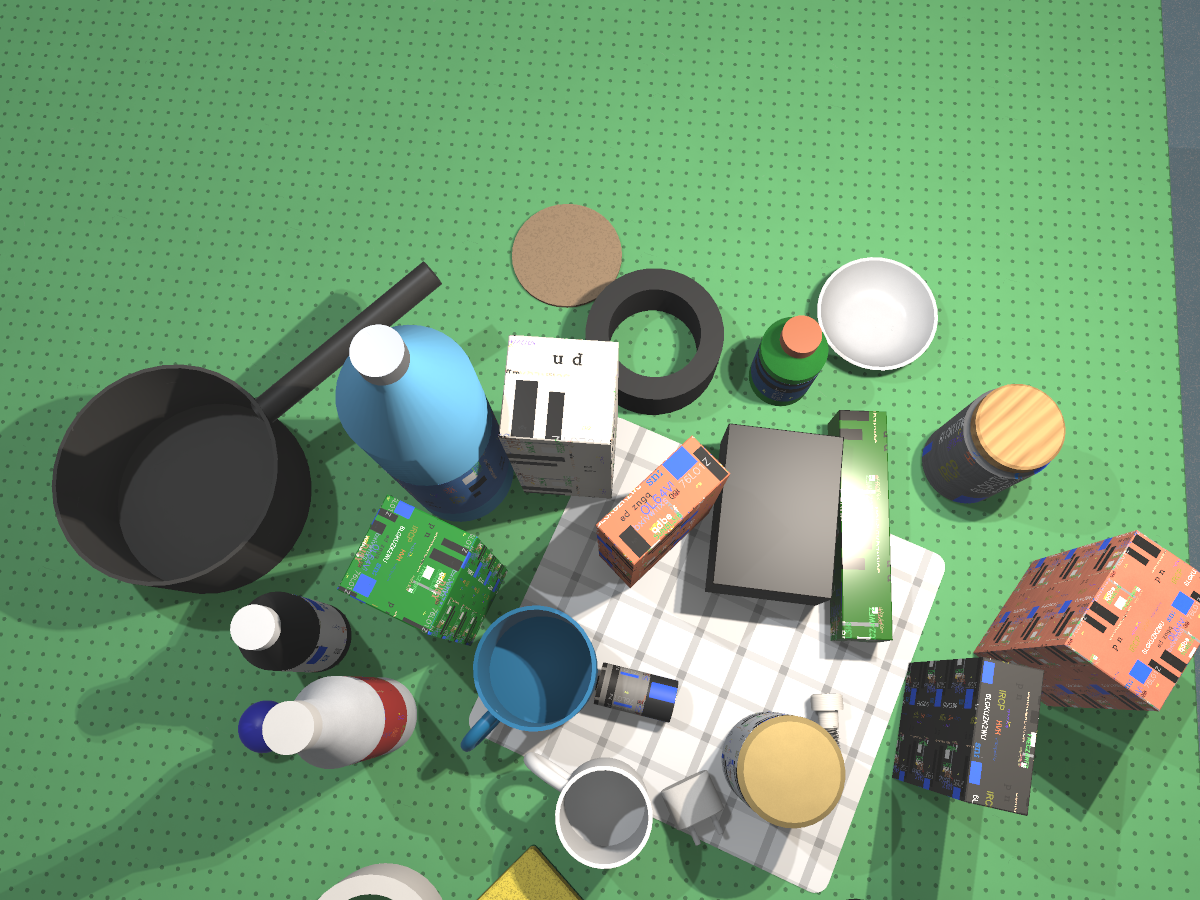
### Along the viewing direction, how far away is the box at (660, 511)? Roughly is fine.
Approx. 0.67 m

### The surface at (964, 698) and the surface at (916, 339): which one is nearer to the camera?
The surface at (964, 698)

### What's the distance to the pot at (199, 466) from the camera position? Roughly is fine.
Approx. 0.85 m

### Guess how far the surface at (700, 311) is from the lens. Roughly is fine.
Approx. 0.82 m

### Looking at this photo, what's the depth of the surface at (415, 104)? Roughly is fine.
Approx. 0.93 m

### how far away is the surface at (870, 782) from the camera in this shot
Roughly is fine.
Approx. 0.78 m

